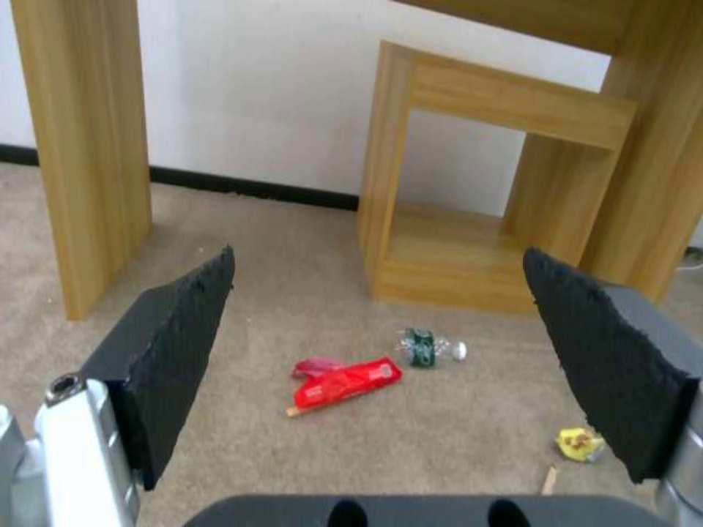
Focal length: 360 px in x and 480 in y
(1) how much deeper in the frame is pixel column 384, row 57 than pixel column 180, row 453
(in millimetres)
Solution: 455
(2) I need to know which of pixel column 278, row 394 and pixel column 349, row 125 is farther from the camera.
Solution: pixel column 349, row 125
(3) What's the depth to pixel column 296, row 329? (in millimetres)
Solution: 809
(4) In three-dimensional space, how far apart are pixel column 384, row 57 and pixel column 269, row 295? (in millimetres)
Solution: 594
